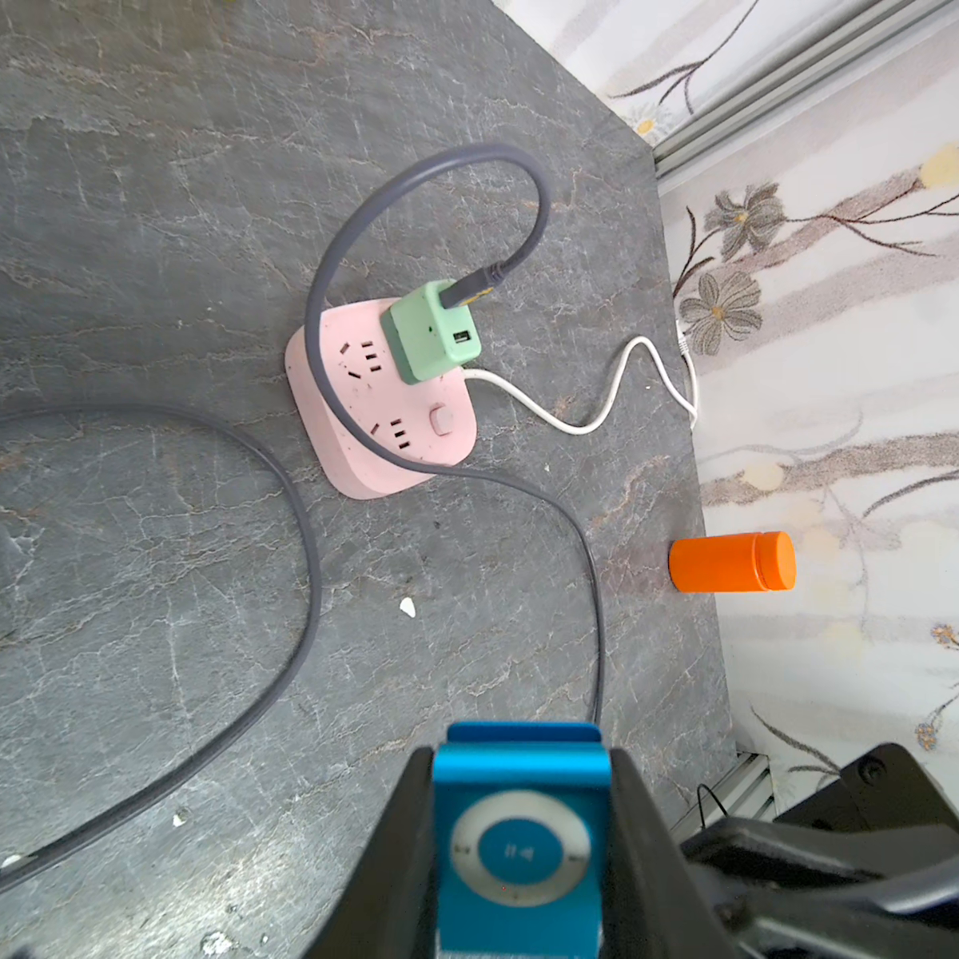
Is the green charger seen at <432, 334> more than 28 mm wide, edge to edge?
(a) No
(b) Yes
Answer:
(b) Yes
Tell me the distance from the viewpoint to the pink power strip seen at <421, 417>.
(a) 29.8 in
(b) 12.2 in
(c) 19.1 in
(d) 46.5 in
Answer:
(b) 12.2 in
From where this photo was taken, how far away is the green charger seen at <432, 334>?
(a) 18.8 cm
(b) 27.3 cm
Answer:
(b) 27.3 cm
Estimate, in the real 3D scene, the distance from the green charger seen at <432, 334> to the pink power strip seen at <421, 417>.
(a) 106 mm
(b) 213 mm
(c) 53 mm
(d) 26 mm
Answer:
(c) 53 mm
